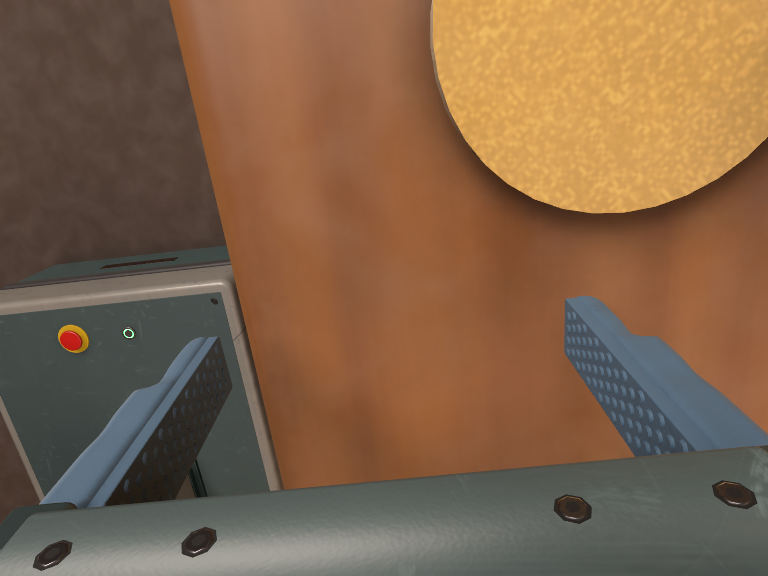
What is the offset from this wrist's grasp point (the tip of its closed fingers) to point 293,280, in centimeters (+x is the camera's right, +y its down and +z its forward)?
(-3.6, -2.1, 1.9)

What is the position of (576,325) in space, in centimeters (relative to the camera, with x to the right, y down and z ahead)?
(5.7, 1.1, 14.6)

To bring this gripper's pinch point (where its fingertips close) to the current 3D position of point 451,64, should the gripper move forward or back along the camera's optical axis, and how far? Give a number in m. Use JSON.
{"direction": "back", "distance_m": 0.018}

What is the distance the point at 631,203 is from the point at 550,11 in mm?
62

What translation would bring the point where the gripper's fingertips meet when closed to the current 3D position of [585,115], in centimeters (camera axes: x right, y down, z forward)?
(5.7, -7.0, -1.5)

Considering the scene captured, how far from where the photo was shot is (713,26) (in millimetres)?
139

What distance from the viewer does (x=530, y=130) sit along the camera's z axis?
15.0cm

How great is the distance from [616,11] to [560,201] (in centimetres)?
5.4

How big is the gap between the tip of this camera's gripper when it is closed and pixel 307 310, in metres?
0.040

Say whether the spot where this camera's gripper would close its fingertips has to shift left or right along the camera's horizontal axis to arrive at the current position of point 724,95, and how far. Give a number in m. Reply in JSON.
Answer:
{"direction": "right", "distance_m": 0.097}

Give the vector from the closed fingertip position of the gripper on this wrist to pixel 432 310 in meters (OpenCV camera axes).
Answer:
(0.015, -0.010, 0.021)

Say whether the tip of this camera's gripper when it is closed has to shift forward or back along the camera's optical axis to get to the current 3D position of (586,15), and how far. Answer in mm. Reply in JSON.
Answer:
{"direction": "back", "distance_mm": 24}

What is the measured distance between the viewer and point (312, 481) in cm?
21.3

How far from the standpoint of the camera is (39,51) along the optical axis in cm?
87.4

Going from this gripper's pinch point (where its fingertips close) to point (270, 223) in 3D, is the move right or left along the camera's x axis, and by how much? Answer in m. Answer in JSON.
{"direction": "left", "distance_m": 0.043}

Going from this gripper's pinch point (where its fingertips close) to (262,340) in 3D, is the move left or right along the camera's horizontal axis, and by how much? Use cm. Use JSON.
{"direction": "left", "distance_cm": 5.0}

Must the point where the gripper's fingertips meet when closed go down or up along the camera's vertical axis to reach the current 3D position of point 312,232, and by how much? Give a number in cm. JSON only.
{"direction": "up", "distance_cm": 3.8}

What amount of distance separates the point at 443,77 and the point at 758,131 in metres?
0.096

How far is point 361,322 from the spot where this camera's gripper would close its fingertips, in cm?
2.7

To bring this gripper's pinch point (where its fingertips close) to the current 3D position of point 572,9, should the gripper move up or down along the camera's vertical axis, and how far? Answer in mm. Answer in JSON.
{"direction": "up", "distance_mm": 96}
